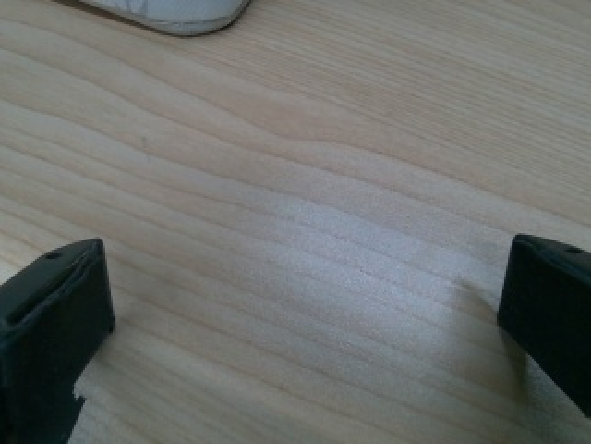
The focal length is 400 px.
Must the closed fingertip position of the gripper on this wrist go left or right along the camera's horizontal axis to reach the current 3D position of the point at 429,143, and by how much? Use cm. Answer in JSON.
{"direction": "right", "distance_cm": 3.8}

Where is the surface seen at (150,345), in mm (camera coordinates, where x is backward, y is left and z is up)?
(-92, 34, -29)

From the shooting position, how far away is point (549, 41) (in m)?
0.14

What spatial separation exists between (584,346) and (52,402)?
8.6 centimetres

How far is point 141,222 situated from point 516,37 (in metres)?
0.14

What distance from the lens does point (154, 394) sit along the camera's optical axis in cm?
8.7

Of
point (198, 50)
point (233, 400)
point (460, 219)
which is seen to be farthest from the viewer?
point (198, 50)

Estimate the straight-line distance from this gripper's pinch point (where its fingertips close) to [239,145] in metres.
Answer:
0.04

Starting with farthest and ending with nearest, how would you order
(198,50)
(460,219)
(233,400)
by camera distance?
(198,50), (460,219), (233,400)

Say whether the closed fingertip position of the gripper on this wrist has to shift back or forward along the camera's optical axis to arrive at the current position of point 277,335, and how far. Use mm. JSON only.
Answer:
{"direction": "back", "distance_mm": 18}

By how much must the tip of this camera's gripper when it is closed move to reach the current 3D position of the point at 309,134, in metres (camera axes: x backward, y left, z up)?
(-0.009, -0.002, 0.033)

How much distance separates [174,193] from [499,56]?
0.12m

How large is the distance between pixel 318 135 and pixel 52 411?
0.09 meters

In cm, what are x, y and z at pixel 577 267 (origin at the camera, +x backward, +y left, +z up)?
(-7.0, -4.7, -0.8)

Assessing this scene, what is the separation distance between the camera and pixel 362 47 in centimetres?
13.9

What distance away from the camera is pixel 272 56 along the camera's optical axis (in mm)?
135

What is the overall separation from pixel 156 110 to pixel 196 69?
21 mm

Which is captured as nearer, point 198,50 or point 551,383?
point 551,383

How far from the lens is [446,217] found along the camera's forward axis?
112mm

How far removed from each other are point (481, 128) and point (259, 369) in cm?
9.6

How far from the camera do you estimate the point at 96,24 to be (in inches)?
5.43

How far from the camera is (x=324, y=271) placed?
4.03 inches

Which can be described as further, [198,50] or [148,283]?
[198,50]

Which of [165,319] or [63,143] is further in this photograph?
[63,143]

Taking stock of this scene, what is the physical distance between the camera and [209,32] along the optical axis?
0.14 meters

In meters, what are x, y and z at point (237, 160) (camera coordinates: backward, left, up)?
(-0.116, 0.017, 0.018)

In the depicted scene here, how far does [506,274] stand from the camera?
0.09 meters
